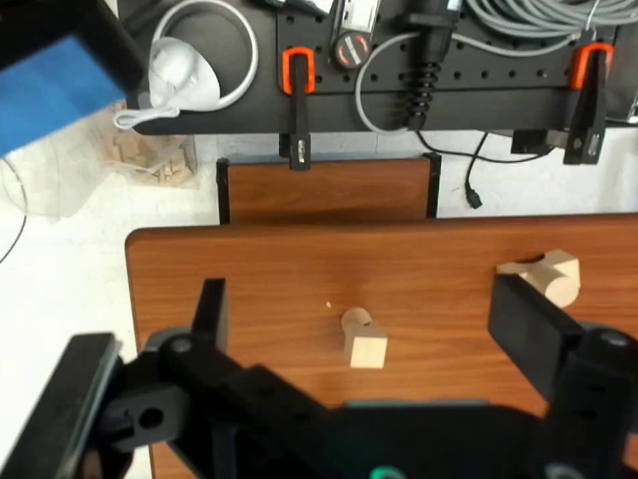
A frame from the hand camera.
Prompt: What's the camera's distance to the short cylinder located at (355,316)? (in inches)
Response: 19.0 inches

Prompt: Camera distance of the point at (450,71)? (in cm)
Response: 45.9 centimetres

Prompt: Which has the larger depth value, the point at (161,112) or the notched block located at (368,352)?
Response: the notched block located at (368,352)

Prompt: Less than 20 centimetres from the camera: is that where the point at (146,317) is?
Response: no

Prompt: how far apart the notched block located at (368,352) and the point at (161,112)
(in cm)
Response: 27.8 centimetres

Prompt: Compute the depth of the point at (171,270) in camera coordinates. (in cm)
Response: 45.7 centimetres

